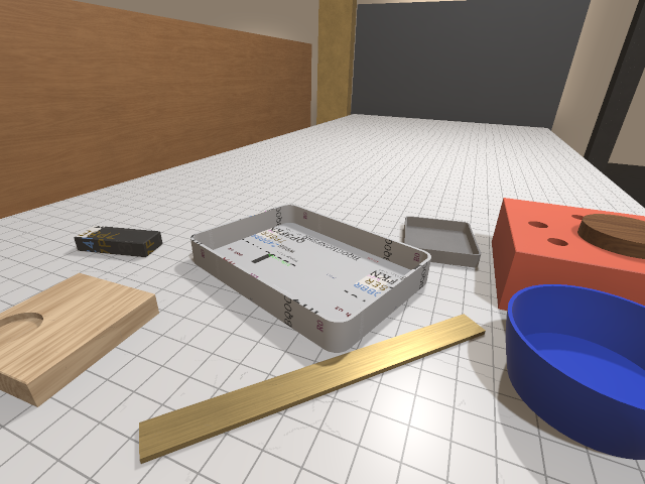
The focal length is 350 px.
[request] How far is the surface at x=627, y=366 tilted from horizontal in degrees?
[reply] 1
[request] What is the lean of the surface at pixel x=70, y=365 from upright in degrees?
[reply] 0
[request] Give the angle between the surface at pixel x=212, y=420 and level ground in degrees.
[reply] 0
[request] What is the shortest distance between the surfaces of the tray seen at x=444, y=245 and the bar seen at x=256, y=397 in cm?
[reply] 7.2
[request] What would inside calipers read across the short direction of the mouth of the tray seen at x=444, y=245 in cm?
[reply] 5.9
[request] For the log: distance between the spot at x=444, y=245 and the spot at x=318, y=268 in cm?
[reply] 12.6
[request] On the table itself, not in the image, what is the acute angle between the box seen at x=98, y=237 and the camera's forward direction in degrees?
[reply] 82
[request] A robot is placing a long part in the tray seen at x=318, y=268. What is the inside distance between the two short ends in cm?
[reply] 15.6
